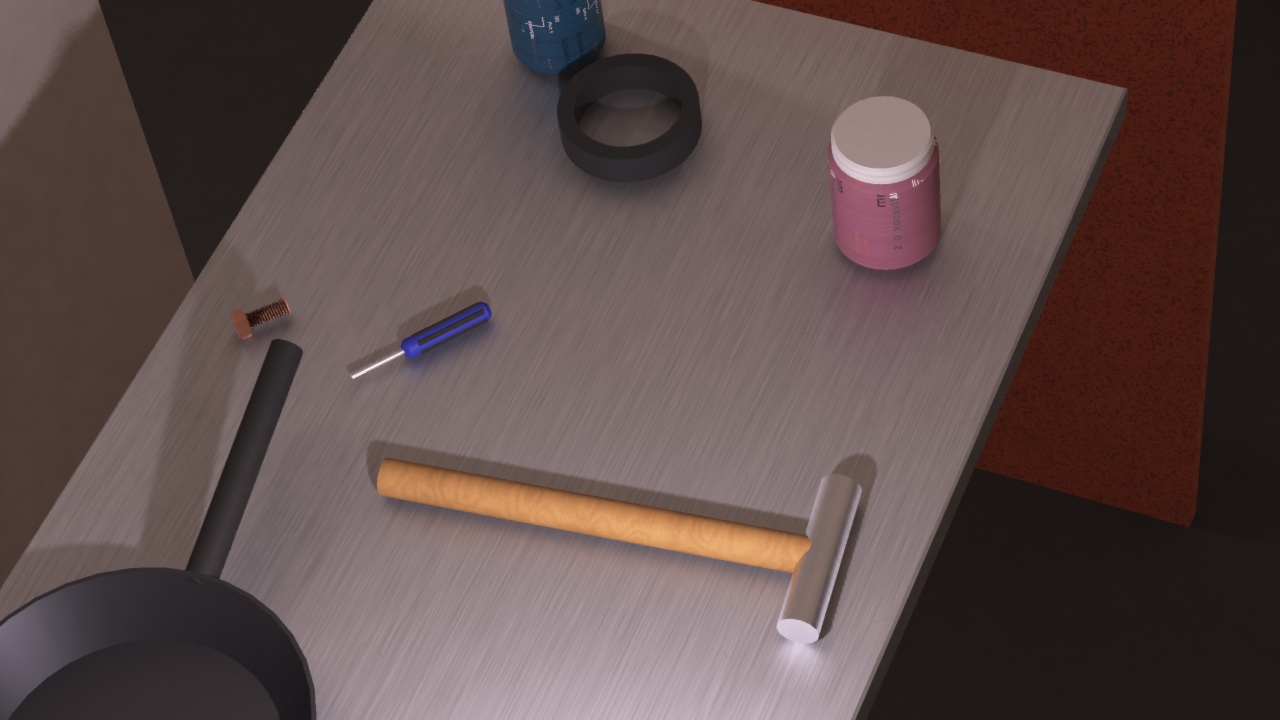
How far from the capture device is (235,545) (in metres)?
1.944

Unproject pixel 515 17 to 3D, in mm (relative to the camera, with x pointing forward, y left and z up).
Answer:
(2130, 88, 241)

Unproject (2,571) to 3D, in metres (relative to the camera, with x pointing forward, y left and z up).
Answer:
(2.651, 0.559, -0.185)

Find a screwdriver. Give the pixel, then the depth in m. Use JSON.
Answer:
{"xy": [437, 334], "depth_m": 2.016}

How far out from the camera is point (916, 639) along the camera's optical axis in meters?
2.882

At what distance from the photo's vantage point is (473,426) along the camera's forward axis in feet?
6.506

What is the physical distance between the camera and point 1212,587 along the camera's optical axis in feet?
9.465

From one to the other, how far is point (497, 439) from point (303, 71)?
4.991 feet

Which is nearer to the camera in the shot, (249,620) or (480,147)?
(249,620)

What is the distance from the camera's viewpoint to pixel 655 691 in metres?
1.846

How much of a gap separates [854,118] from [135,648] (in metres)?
0.574

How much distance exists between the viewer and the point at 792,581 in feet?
6.100

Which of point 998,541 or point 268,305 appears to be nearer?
point 268,305

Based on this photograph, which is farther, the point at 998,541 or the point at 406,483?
the point at 998,541

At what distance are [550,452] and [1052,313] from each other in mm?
907

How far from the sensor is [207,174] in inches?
131.43

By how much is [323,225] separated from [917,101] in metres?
0.424

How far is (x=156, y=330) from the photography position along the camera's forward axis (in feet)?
9.195
